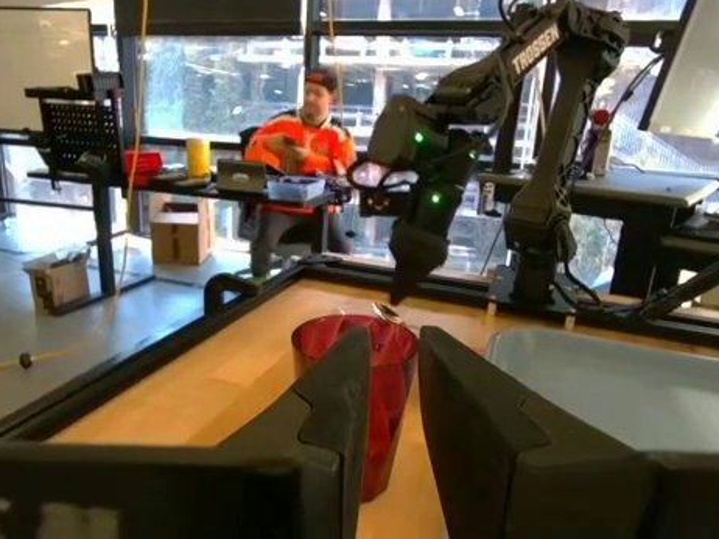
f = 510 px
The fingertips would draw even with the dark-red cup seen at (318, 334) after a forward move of 9.6 inches.
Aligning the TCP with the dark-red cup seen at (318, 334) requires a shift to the left.
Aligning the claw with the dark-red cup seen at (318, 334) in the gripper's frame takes 1.2 inches to the left and 4.9 inches down.
